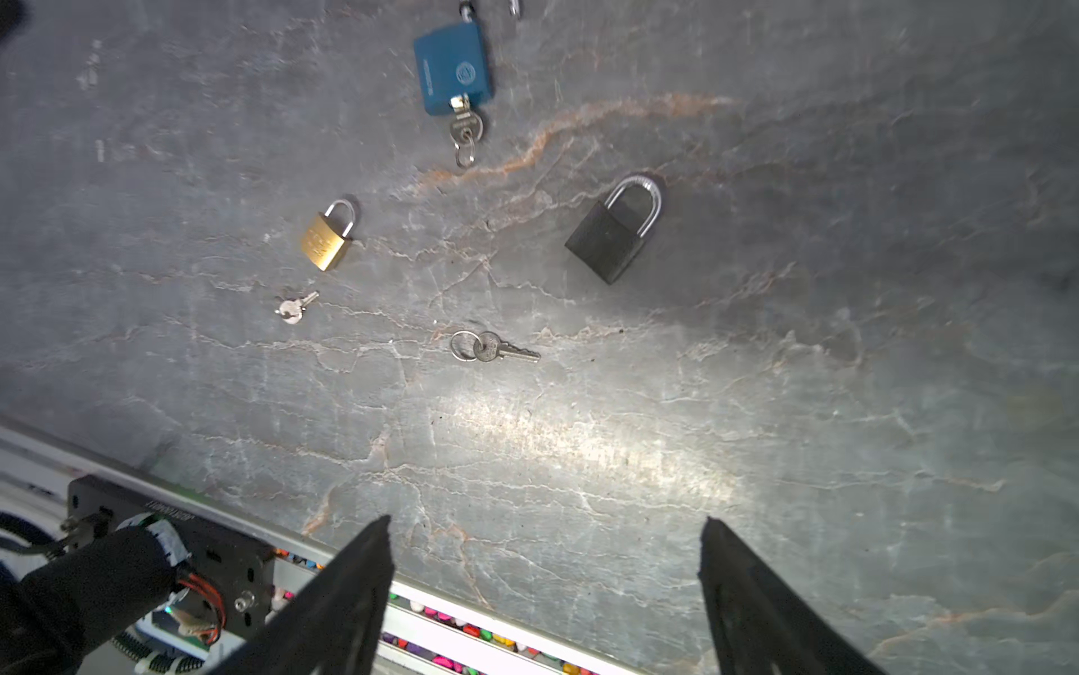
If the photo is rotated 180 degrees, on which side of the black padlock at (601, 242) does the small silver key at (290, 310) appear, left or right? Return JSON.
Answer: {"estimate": "right"}
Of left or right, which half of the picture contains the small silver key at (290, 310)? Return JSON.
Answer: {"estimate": "left"}
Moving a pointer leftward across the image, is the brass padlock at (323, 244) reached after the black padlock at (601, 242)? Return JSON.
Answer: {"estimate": "yes"}
